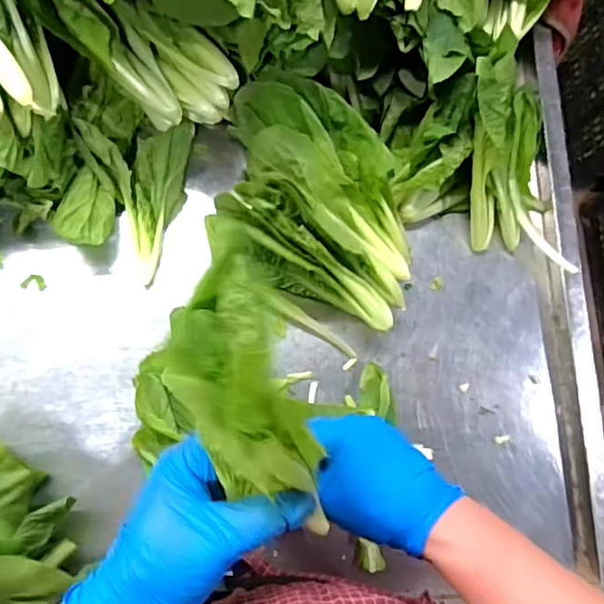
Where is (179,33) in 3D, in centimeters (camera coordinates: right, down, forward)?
(-9.7, -21.2, 44.5)

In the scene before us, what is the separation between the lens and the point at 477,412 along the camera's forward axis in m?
0.513

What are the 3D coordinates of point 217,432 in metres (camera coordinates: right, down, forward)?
(-0.038, 0.060, 0.249)

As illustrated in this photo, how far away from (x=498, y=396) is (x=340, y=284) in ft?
0.617

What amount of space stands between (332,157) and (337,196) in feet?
0.109

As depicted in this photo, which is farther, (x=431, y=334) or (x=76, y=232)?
(x=431, y=334)

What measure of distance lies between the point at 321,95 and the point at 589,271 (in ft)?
3.451

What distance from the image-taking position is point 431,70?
17.65 inches

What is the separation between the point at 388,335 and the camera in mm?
515

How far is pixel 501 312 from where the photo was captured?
1.742 ft

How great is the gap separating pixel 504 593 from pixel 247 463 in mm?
179

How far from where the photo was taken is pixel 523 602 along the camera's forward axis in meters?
0.313

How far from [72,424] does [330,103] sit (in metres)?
0.346

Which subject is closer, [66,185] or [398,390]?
[66,185]

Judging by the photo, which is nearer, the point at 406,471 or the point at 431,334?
the point at 406,471

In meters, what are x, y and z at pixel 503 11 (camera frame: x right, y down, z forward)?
(0.187, -0.269, 0.534)

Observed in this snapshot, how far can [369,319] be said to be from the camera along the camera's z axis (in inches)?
18.58

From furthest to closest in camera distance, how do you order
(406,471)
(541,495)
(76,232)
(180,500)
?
(541,495) > (76,232) > (406,471) > (180,500)

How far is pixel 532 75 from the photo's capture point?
0.565 meters

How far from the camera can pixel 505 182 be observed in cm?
51.6

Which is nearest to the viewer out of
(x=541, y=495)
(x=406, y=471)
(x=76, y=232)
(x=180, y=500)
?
(x=180, y=500)

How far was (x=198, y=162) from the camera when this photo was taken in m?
0.530

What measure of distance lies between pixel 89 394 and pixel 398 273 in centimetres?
28.9
